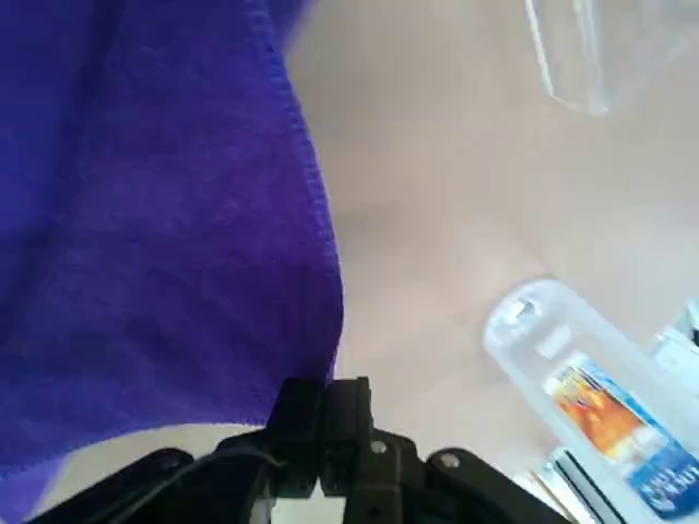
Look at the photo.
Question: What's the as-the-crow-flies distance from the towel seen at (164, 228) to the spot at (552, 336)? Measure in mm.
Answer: 280 mm.

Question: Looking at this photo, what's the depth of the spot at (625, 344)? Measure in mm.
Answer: 298 mm.

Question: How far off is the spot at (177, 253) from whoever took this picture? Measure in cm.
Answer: 18.7 cm.

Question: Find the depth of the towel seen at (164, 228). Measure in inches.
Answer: 7.2 in.

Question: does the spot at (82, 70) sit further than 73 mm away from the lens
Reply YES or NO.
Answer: YES.

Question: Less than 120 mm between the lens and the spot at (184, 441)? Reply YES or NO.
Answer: NO.

